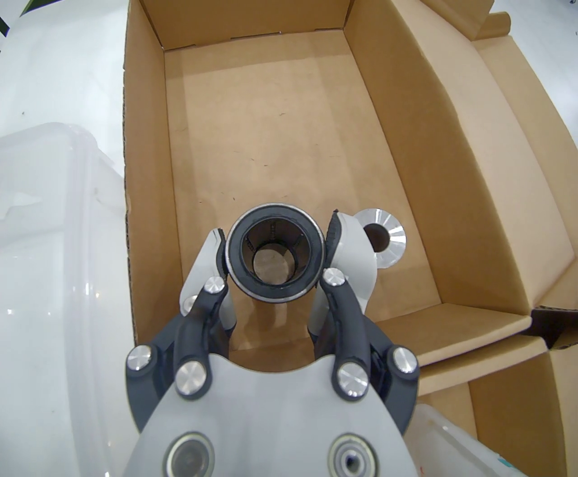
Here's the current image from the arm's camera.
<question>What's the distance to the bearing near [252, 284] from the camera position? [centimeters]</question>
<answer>10.3</answer>
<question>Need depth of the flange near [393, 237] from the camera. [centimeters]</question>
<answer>13.2</answer>
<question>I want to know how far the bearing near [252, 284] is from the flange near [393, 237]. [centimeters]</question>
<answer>9.1</answer>
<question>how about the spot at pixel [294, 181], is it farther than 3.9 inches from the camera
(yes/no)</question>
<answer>Yes</answer>
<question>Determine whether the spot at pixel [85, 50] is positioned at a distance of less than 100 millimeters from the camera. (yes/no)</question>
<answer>No</answer>
